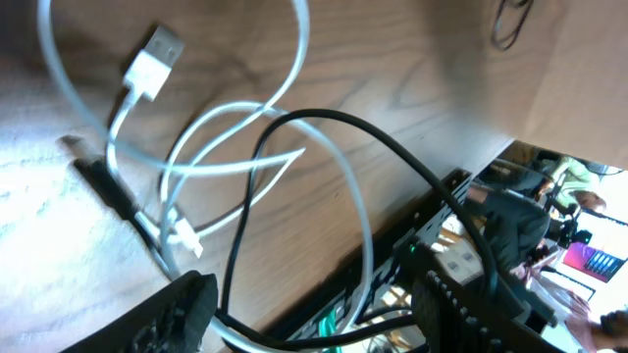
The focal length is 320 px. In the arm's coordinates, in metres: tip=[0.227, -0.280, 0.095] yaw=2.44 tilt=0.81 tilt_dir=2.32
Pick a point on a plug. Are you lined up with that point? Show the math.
Plug: at (149, 70)
Where the gripper would land if it went straight down: (160, 167)
Error right in the image ≈ 0.005 m, after correcting for the viewing angle (in raw pixels, the point is left of the landing spot)
Error up in the image ≈ 0.046 m
Image right, in the arm's axes = (cos(yaw), sin(yaw)) = (cos(2.44), sin(2.44)) = (-0.764, 0.645)
Image up, in the arm's axes = (-sin(yaw), cos(yaw)) = (-0.645, -0.764)
Move = error right × image right + error up × image up = 0.005 × (-0.764, 0.645) + 0.046 × (-0.645, -0.764) = (-0.033, -0.032) m
Target = tip + move = (0.227, -0.280) + (-0.033, -0.032) = (0.194, -0.312) m
Length of the move = √((-0.033)² + (-0.032)²) = 0.046 m
Lined up (within 0.02 m)? 0.046 ≥ 0.02, so no
